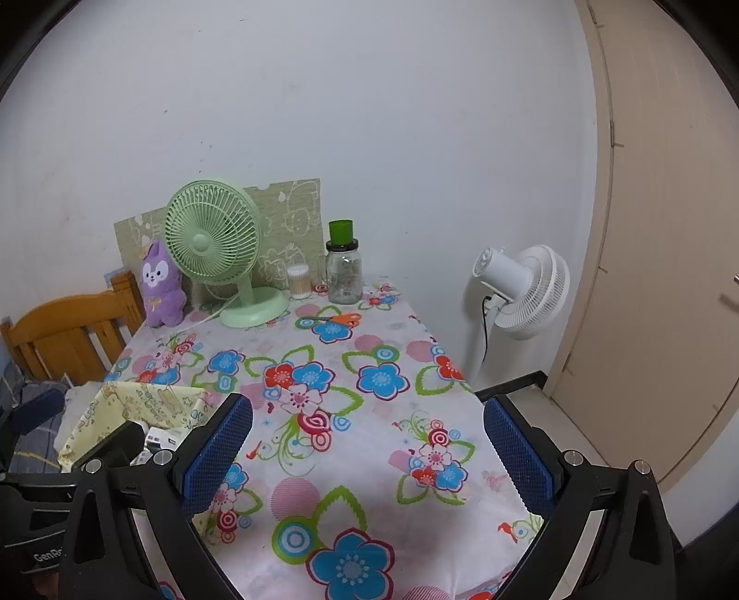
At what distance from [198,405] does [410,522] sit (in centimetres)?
26.1

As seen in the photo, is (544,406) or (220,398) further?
(544,406)

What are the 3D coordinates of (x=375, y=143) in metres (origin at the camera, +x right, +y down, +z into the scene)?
(0.022, -0.432, 0.617)

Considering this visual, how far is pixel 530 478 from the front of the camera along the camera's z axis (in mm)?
68

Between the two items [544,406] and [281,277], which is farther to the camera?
[544,406]

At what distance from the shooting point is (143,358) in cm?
48.1

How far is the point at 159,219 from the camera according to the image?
1.848ft

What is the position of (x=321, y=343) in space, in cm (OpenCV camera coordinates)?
(-8.6, 5.1, 52.6)

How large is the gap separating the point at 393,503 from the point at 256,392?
0.264m

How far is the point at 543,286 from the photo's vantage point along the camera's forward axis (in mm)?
629

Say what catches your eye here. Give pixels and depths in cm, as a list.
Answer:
- box (153,406): 28.9 cm
- white floor fan (522,290): 69.3 cm

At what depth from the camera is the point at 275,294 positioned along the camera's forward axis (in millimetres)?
666

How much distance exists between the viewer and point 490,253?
689 millimetres

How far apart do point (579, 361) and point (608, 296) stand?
13.63 inches

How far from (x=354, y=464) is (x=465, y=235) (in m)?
0.720

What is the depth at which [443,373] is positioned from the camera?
44.1 cm

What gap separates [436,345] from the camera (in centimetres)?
51.0

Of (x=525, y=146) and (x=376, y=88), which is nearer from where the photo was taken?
(x=376, y=88)
